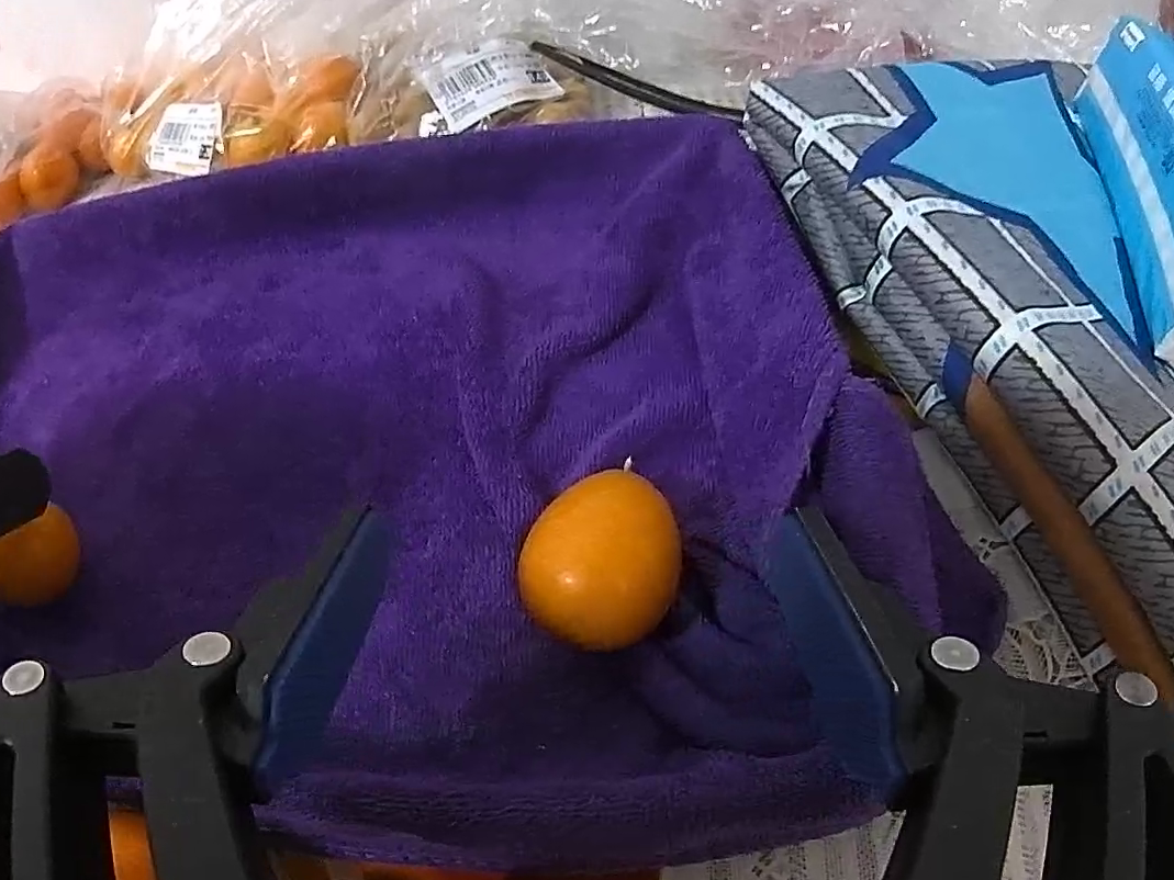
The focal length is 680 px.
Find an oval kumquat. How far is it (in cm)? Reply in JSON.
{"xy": [602, 561], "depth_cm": 12.2}
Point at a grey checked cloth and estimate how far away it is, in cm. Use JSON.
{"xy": [1118, 429], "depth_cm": 11.0}
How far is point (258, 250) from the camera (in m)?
0.241
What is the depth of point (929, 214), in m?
0.156
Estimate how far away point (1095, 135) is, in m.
0.208
